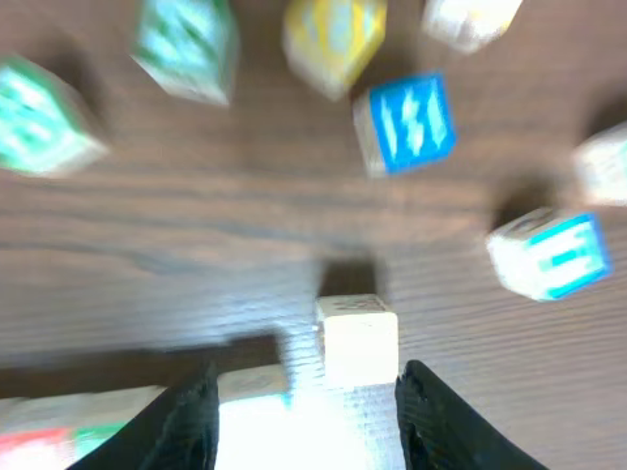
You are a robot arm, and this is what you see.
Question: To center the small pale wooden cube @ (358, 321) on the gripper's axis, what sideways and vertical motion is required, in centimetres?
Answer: 2.3 centimetres to the right and 3.9 centimetres down

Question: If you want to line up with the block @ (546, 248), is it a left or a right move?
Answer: Right

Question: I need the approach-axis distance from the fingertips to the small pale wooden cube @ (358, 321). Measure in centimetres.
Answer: 7.4 centimetres

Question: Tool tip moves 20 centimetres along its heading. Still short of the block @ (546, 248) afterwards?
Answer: No

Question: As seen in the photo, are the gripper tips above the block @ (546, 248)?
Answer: No

